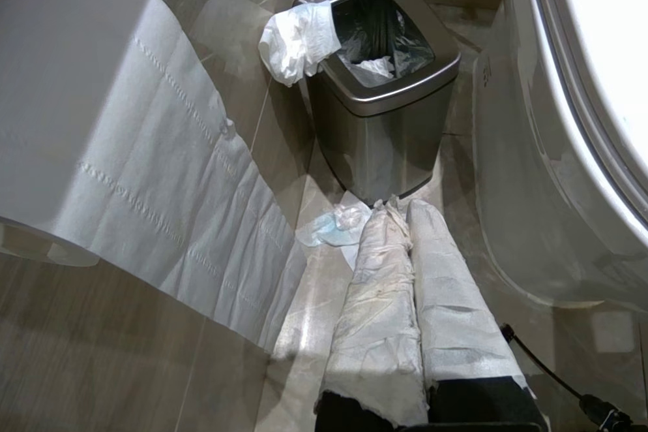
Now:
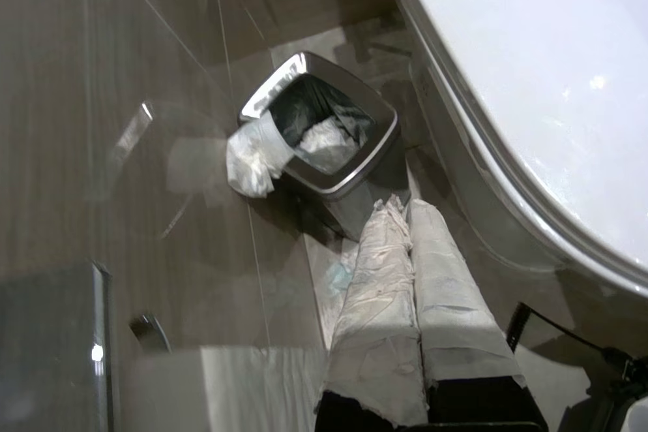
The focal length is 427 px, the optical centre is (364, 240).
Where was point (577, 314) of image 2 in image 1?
[562, 358]
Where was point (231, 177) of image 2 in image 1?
[264, 40]
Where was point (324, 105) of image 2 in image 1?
[383, 42]
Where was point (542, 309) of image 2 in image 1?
[526, 340]
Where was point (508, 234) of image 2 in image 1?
[520, 244]
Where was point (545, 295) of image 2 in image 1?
[535, 327]
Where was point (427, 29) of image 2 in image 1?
out of view
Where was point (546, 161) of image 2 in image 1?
[634, 97]
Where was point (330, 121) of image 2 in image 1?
[383, 61]
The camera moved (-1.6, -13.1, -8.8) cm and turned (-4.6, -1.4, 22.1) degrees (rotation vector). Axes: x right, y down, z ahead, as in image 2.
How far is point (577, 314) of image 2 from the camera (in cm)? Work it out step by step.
Match in image 1: (562, 358)
Lens distortion: small
With the camera's turn undone = (562, 358) rotated by (4.6, 1.4, -22.1) degrees = (596, 239)
Disparity in y = 239 - 314 = -75 px
Pixels from centre = 239 - 240 = -1 px
Depth = (focal length * move down - pixels from centre * move ahead) / disparity = (427 * (-13.1) - (-1) * (-8.8)) / (-75) = (-5593.7 - 8.8) / (-75) = -5602.5 / (-75) = 74.7 cm
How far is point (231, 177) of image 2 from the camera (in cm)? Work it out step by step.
Match in image 1: (264, 40)
Lens distortion: small
With the camera's turn undone = (264, 40) rotated by (4.6, 1.4, -22.1) degrees = (195, 52)
Disparity in y = 52 - 177 = -125 px
Pixels from centre = 52 - 240 = -188 px
Depth = (focal length * move down - pixels from centre * move ahead) / disparity = (427 * (-13.1) - (-188) * (-8.8)) / (-125) = (-5593.7 - 1654.4) / (-125) = -7248.1 / (-125) = 58.0 cm
